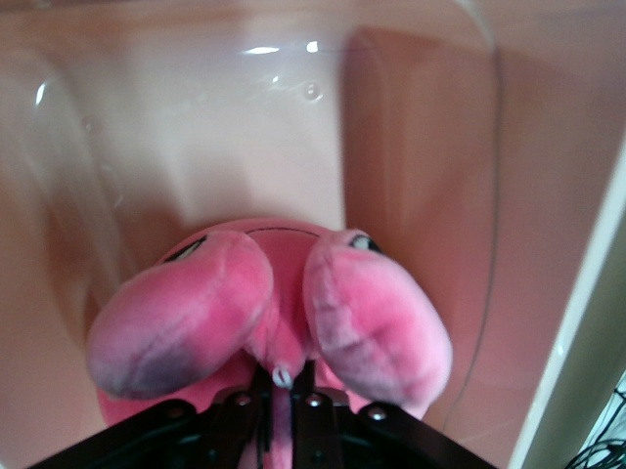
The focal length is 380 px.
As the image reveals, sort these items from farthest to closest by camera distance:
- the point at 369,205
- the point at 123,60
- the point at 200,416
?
the point at 369,205 > the point at 123,60 > the point at 200,416

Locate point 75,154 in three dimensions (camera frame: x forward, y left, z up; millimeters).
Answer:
(188, 120, 41)

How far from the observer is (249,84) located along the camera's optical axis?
0.202 metres

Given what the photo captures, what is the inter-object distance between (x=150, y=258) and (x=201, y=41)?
4.92 inches

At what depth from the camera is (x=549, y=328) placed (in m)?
0.167

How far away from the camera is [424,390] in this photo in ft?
0.372

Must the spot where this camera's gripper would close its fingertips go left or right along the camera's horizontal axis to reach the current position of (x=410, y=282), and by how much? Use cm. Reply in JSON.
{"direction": "right", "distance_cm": 4.5}

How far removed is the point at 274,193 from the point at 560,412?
61.3cm

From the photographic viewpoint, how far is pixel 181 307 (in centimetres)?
11.2

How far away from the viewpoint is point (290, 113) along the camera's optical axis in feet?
0.714

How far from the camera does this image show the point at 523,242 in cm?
17.6

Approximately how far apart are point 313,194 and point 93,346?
0.532ft

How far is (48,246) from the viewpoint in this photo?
0.665ft

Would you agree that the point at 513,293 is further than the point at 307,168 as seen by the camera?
No

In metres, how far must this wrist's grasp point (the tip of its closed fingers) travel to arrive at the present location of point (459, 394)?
0.133

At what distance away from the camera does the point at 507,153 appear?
0.188 m

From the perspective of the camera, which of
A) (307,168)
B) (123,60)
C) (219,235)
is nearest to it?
(219,235)

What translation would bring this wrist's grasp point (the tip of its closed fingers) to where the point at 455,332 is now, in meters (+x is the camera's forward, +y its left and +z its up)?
(0.058, -0.093, 0.003)

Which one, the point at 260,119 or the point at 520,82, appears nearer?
the point at 520,82

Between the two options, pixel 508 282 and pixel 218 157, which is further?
pixel 218 157

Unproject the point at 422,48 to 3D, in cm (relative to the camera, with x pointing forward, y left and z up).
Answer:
(21.2, -6.0, 10.6)

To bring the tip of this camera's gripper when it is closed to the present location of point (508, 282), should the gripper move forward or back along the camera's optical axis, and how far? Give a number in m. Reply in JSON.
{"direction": "forward", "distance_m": 0.021}

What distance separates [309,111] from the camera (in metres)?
0.221

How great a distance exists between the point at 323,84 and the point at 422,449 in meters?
0.187

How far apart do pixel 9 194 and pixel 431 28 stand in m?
0.234

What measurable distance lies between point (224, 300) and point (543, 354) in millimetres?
149

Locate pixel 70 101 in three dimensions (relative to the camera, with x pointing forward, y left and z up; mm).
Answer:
(177, 115, 64)
